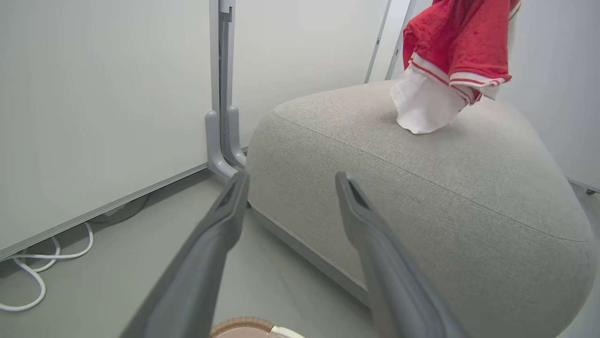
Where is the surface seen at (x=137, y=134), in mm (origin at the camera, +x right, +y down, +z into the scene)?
(-370, -64, 509)

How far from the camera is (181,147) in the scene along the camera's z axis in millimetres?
618

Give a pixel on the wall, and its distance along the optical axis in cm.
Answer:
(93, 94), 41.1 cm

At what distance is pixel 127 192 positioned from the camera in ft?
1.779

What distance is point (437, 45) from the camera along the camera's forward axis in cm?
34.4

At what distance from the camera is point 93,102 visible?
41.5cm

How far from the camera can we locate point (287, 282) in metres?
0.510

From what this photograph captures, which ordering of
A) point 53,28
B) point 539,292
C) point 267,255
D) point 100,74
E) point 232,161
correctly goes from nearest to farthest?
point 539,292
point 53,28
point 100,74
point 267,255
point 232,161

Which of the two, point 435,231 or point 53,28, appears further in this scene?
point 53,28

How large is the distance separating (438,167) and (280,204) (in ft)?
0.932

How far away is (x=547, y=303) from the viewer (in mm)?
240

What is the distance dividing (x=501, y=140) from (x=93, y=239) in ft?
2.899

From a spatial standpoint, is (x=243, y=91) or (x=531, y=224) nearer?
(x=531, y=224)

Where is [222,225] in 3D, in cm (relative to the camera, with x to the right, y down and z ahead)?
(-2.6, 2.1, 7.6)

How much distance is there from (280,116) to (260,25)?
1.268 ft

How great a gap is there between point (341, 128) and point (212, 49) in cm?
41.7

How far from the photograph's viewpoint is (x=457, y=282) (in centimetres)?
28.5

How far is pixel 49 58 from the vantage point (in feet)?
1.117
